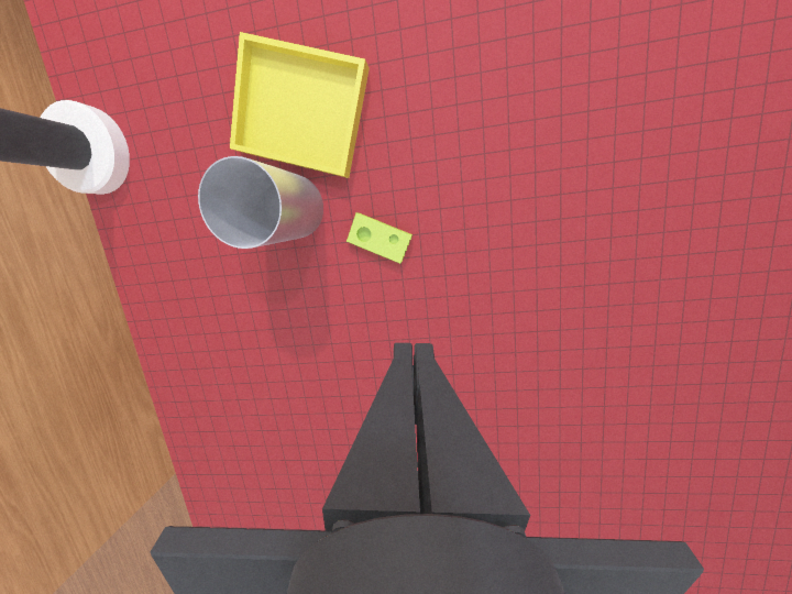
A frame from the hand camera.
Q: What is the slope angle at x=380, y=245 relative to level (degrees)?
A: about 0°
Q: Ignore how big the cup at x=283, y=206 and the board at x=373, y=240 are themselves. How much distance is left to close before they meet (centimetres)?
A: about 3 cm
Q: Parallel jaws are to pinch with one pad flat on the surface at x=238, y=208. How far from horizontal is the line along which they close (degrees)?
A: about 1°
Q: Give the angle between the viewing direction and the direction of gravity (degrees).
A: about 16°
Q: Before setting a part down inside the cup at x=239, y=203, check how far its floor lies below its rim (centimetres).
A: about 9 cm
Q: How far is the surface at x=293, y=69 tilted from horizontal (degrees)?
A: about 0°
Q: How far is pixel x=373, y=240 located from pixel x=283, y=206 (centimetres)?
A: about 10 cm
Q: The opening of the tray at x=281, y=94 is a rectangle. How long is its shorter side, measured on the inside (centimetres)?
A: about 9 cm
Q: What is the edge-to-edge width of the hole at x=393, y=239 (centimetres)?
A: about 1 cm
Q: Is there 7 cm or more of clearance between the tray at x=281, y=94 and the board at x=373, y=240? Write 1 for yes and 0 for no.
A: 0
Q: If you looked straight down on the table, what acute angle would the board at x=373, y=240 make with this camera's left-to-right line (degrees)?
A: about 21°
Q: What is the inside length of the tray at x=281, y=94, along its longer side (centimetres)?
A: about 11 cm
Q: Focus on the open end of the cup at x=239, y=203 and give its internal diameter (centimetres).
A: about 7 cm
